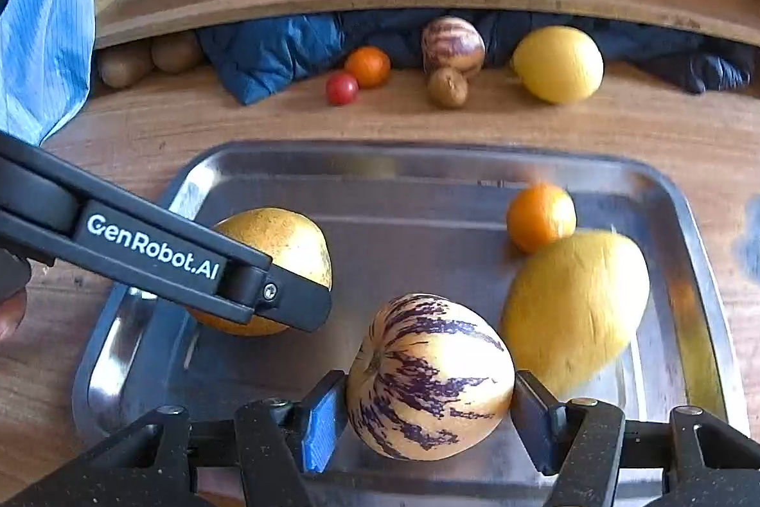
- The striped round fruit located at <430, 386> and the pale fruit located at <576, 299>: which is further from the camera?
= pale fruit
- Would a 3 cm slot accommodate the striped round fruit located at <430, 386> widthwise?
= No
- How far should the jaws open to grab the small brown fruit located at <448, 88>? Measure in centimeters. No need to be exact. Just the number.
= 3
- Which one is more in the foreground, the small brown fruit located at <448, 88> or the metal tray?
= metal tray
